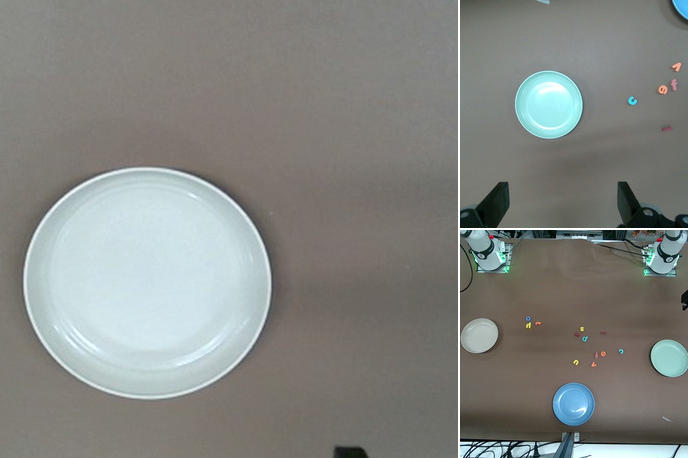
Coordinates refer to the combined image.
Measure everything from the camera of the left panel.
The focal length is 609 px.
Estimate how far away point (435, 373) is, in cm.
53.7
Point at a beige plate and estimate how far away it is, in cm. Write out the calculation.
Pixel: (146, 281)
Endpoints: (24, 283), (272, 283)
Size in pixels = 272 - 24 = 248 px
Real size ≈ 20.0 cm
Depth = focal length * real size / size in pixels = 609 * 20.0 / 248 = 49.1 cm
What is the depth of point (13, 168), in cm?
48.4
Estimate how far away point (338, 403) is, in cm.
54.4
